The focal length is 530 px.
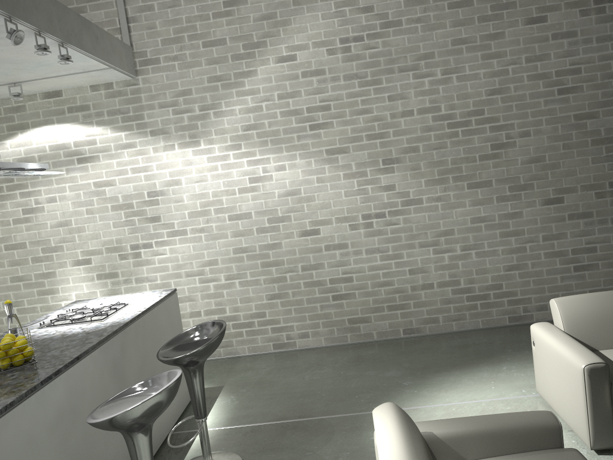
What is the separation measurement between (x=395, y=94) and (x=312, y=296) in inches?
86.4

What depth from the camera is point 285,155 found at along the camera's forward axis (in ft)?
17.6

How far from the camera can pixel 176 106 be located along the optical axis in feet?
17.7

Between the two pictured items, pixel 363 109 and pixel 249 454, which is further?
pixel 363 109

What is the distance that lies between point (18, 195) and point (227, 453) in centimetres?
375

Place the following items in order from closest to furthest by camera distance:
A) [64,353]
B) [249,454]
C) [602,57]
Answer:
[64,353]
[249,454]
[602,57]

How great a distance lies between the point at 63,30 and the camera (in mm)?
3960

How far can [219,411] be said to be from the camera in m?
4.27

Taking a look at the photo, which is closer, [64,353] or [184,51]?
[64,353]

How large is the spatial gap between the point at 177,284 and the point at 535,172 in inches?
149

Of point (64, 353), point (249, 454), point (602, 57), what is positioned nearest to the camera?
point (64, 353)

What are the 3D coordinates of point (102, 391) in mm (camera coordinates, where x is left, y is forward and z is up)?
(1166, 3036, -923)

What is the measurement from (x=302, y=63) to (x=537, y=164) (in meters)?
2.52

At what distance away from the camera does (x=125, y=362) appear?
11.1 ft

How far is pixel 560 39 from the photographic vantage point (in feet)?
16.7

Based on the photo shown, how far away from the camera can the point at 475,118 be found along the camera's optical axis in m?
5.22

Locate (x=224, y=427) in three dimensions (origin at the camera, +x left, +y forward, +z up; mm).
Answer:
(614, 3961, -1472)

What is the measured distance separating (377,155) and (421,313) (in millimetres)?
1674

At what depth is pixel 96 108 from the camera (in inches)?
214

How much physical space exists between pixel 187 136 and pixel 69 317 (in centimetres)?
229

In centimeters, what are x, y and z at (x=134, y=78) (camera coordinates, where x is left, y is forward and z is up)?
(174, 538, 154)

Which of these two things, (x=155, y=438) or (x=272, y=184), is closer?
(x=155, y=438)

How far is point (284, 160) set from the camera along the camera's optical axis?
5372mm
